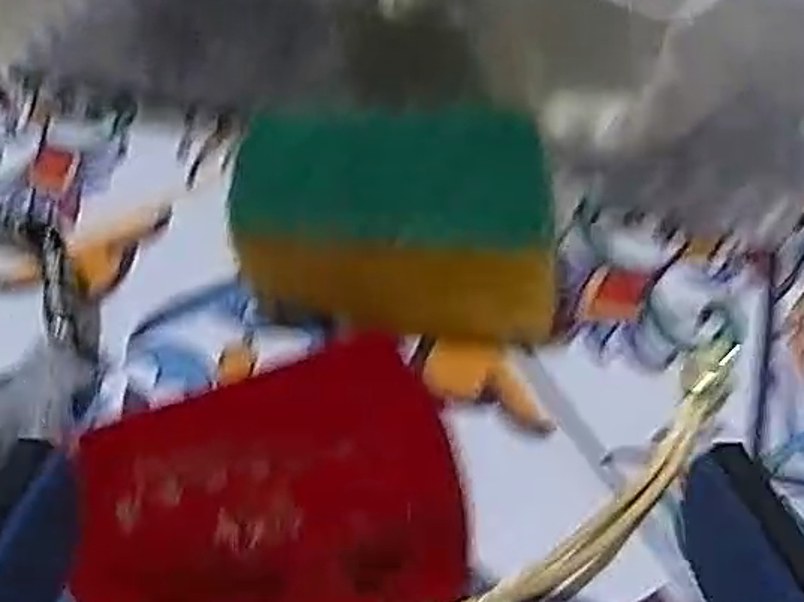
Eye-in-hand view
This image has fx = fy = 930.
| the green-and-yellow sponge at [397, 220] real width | 61 mm |
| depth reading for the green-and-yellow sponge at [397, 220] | 172 mm |
